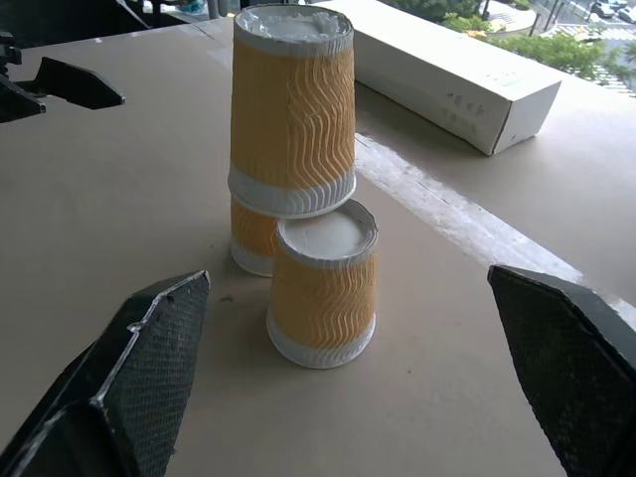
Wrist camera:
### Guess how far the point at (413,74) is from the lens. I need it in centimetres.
43

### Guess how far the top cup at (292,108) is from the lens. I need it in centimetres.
18

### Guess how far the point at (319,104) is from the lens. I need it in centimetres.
18

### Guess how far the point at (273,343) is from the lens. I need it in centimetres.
25

